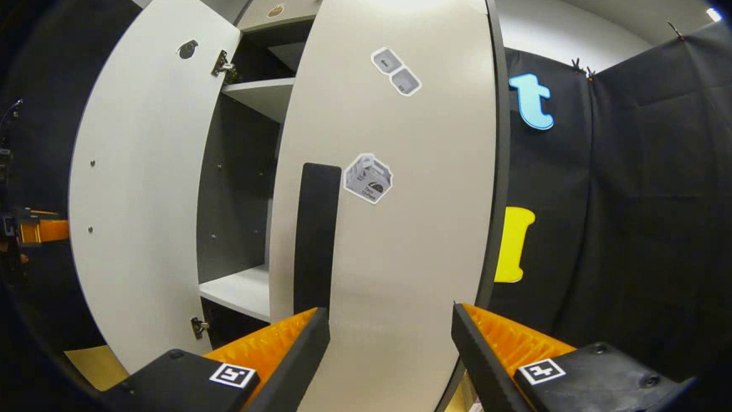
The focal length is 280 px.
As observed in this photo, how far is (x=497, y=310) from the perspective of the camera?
880 mm

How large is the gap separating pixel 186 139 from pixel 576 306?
1.377 metres

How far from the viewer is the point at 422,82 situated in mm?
290

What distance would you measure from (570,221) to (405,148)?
0.932 meters

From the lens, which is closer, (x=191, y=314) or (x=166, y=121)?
(x=166, y=121)

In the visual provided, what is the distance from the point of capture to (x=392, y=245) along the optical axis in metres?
0.298

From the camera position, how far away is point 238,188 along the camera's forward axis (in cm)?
54.0

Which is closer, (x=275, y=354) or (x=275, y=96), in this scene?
(x=275, y=354)

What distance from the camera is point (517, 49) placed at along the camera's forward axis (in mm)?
860

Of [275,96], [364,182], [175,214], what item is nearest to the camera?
[364,182]

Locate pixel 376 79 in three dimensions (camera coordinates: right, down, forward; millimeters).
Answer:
(10, -166, 277)

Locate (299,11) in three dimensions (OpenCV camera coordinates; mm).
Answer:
(-140, -420, 374)

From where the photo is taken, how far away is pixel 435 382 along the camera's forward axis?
326 millimetres

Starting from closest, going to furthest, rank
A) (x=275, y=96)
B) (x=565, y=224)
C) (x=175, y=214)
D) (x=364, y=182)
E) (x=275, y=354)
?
(x=275, y=354), (x=364, y=182), (x=175, y=214), (x=275, y=96), (x=565, y=224)

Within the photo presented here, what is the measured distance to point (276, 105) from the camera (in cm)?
51.5

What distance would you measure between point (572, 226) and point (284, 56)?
1182mm

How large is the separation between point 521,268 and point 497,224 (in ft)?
2.409

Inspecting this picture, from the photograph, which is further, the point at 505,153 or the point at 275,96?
the point at 275,96

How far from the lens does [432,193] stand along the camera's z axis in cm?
30.1

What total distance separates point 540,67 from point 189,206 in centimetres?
134.8

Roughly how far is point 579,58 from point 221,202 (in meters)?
1.610

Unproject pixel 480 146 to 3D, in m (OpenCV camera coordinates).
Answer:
(0.144, -0.084, 0.306)

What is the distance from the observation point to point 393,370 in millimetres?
315
